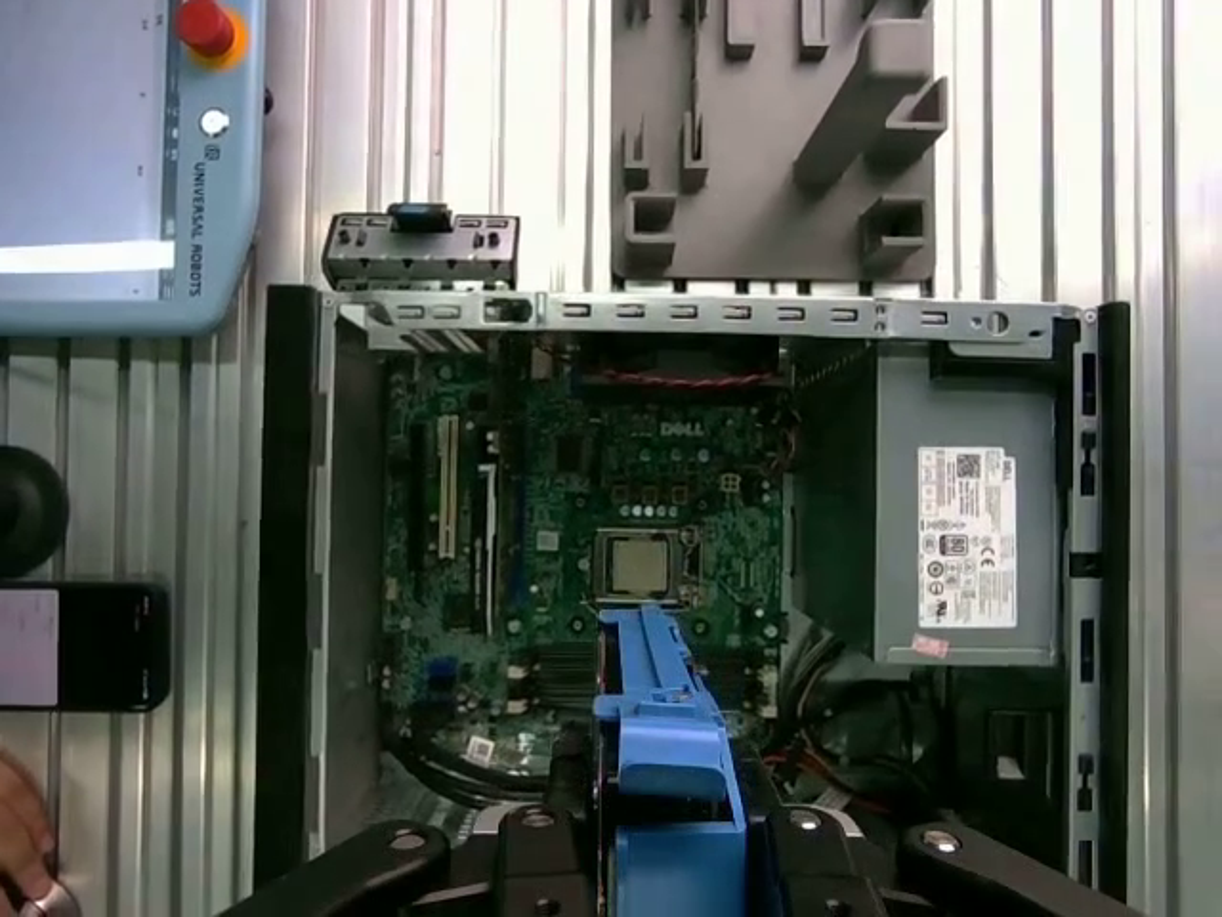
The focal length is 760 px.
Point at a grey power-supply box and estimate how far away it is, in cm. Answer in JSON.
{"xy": [967, 516], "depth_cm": 32.3}
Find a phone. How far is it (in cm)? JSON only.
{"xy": [77, 650], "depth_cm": 46.3}
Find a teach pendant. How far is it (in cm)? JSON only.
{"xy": [117, 151], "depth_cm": 44.8}
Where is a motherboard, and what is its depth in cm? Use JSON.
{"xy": [611, 495], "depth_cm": 45.5}
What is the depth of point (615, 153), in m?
0.479
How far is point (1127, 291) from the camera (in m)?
0.486
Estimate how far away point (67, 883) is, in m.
0.474
